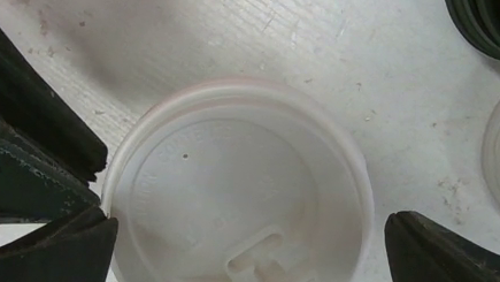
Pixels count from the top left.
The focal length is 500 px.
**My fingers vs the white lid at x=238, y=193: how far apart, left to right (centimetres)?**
The side-to-side move that centers the gripper on the white lid at x=238, y=193 is 0.3 centimetres to the left.

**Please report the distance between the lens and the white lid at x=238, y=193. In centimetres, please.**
The depth at the white lid at x=238, y=193 is 15.2 centimetres.

